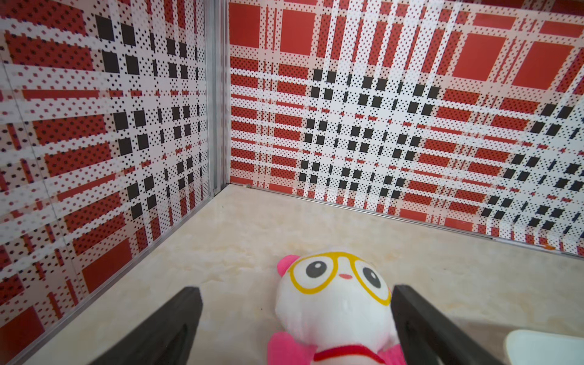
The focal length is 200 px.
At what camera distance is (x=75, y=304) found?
26.4cm

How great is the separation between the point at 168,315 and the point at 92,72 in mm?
296

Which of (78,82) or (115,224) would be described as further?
(115,224)

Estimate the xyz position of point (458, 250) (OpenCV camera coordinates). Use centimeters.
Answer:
(33.1, 13.5, 41.6)

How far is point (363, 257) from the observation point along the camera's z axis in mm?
358

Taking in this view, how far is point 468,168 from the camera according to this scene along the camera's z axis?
491mm

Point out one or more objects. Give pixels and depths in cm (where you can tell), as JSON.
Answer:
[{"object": "box", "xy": [543, 345]}, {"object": "pink-and-white plush doll", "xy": [331, 300], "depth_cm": 17.7}]

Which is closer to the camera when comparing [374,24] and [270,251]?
[270,251]

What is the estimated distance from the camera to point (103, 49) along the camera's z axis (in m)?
0.242

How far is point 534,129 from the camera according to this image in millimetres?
438

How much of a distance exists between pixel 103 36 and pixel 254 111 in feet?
0.967

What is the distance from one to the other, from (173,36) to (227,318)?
40.3 cm

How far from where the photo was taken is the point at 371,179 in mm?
541

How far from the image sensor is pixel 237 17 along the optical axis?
16.88 inches

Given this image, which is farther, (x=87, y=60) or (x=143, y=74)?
(x=143, y=74)

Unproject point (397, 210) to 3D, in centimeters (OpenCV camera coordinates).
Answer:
(28.0, 8.0, 56.3)

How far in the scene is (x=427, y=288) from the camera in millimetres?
317

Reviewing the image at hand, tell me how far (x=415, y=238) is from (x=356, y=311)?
335 millimetres
